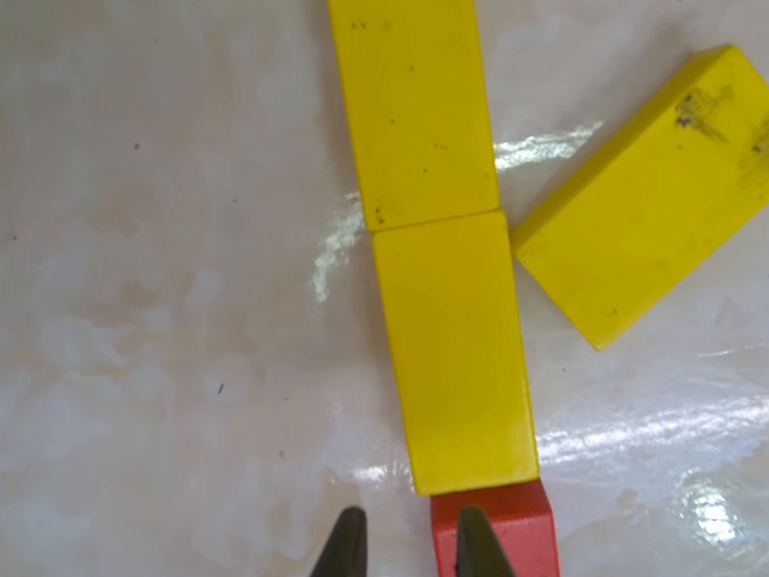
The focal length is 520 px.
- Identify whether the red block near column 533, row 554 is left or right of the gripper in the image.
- right
